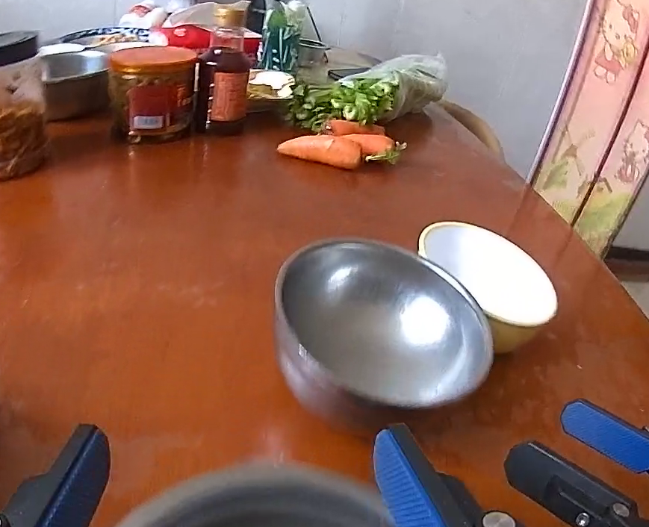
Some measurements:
range to the spot at (382,239)	41 centimeters
the spot at (617,140) / the spot at (311,37) distance	166 centimeters
the spot at (120,373) depth (from camera)	23 centimeters
straight-line distance the spot at (120,373) to the spot at (22,169)	28 centimeters
the spot at (66,382) observed depth	22 centimeters
the spot at (363,340) or the spot at (311,37) farther away	the spot at (311,37)
Distance (the spot at (382,239), the spot at (363,340))	17 centimeters
the spot at (617,140) camera distance	179 centimeters
